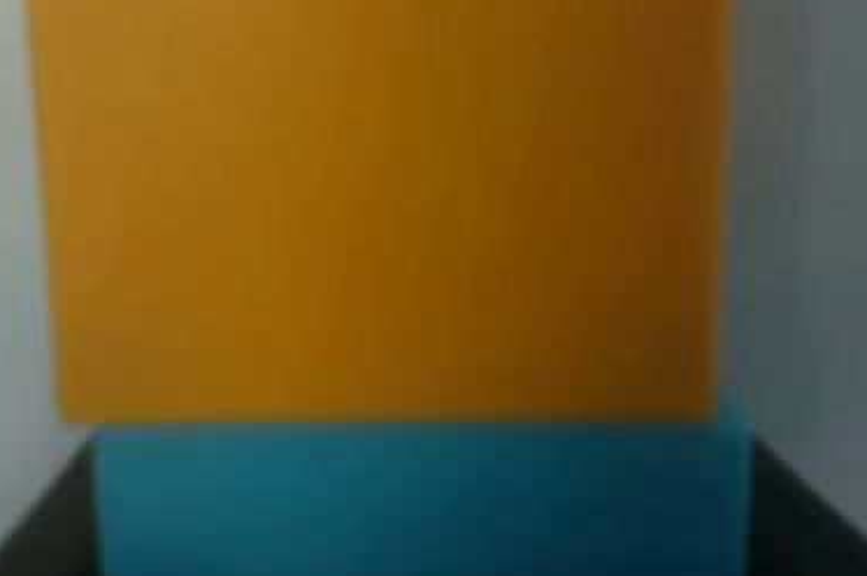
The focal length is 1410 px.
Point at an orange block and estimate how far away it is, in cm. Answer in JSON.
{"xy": [380, 10], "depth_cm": 9.1}
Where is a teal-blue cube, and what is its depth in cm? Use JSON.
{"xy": [498, 553], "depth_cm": 10.2}
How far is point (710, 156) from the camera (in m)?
0.093
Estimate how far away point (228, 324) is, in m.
0.097
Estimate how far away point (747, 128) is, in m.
0.126
